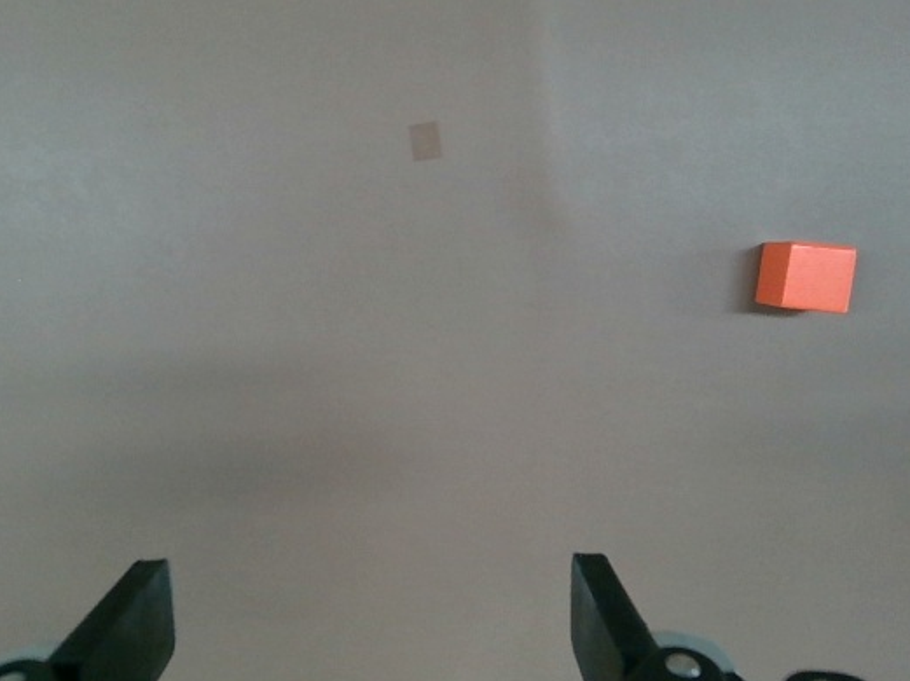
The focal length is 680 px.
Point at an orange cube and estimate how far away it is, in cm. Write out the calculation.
Location: (806, 275)
Opposite edges: (802, 308), (809, 244)
Size in pixels = √((809 − 802)² + (308 − 244)²) = 64 px
True size ≈ 4.8 cm
Depth = focal length × true size / size in pixels = 680 × 4.8 / 64 = 51.0 cm
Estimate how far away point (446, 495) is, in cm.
58.1
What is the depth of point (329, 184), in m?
0.559
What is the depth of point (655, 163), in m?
0.542
